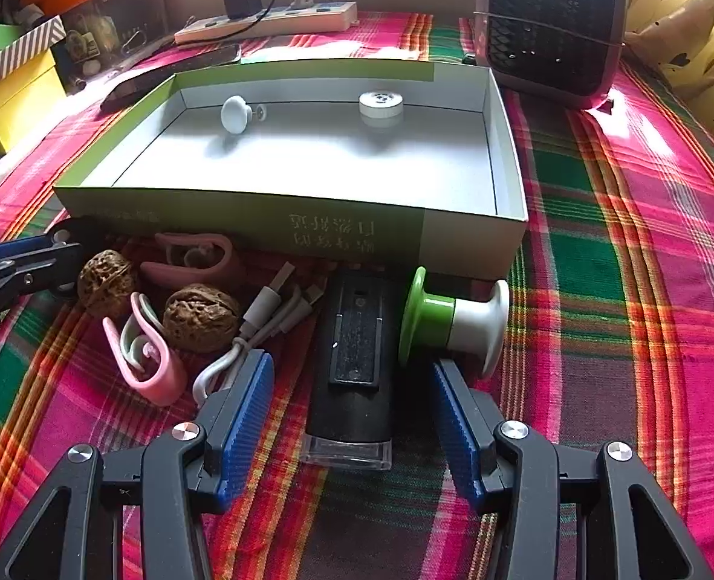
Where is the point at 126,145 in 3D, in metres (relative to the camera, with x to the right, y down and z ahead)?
(-0.159, -0.097, 0.207)

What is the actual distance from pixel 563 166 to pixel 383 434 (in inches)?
7.47

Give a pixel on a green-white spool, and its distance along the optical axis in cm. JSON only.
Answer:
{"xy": [445, 319], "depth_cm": 11.0}

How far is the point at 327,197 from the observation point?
0.126 m

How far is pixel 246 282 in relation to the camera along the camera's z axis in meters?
0.153

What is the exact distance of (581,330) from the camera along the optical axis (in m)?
0.131

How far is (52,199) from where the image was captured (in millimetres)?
213

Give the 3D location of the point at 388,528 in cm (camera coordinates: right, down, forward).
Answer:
(1.0, 7.4, 9.8)

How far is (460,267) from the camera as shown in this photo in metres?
0.142

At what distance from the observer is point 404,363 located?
0.376 feet

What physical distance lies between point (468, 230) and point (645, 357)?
0.098m

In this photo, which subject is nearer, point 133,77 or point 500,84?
point 500,84

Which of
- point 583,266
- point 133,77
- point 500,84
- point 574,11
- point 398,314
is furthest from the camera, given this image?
point 133,77

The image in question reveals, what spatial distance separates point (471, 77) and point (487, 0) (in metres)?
0.077

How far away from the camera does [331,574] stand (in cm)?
8.9

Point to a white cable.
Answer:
[256,315]

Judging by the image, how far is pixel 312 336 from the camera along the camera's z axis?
14.0cm

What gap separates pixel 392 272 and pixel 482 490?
0.099 meters

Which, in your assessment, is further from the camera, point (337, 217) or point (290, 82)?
point (290, 82)

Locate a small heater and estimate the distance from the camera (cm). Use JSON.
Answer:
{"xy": [554, 24], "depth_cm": 18.5}
